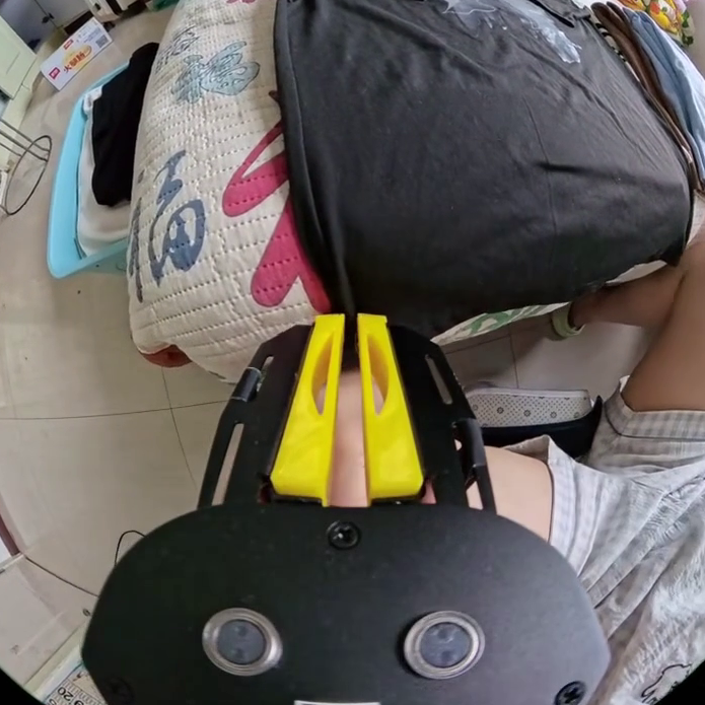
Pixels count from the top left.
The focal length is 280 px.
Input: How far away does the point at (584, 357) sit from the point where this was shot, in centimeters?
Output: 79.2 centimeters
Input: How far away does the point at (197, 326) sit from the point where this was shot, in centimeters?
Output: 19.2 centimeters
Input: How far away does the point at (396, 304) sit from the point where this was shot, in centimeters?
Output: 19.4 centimeters
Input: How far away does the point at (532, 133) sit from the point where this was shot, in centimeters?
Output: 16.2 centimeters
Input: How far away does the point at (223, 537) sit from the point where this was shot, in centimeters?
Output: 4.9 centimeters
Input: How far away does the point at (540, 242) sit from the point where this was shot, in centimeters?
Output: 18.4 centimeters
